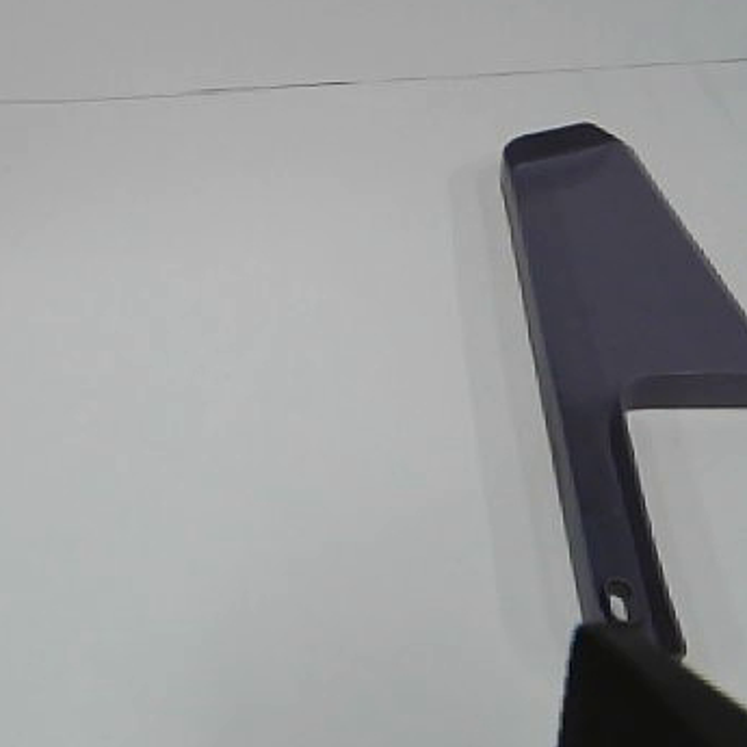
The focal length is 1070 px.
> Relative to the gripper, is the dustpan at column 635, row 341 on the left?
no
